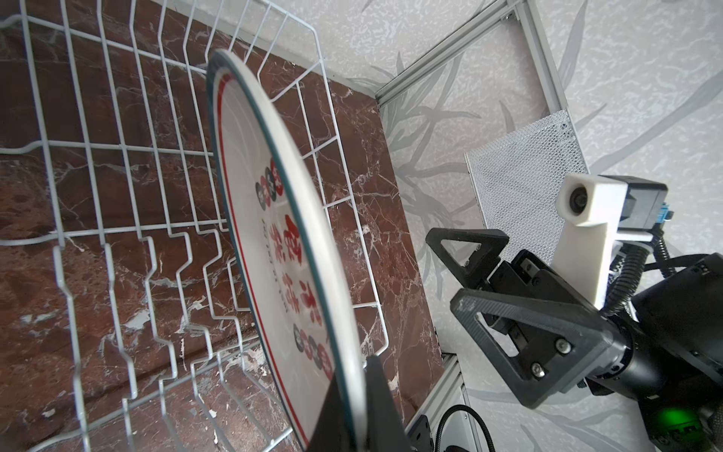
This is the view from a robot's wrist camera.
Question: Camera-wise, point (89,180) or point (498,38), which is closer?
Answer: Point (89,180)

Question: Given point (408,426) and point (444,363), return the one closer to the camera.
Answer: Point (408,426)

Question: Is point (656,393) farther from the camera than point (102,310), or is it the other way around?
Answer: Point (102,310)

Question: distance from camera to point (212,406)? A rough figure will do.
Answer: 0.28 meters

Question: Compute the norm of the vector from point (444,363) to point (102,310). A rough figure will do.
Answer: 0.71 meters

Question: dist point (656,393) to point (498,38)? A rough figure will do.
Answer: 0.65 meters

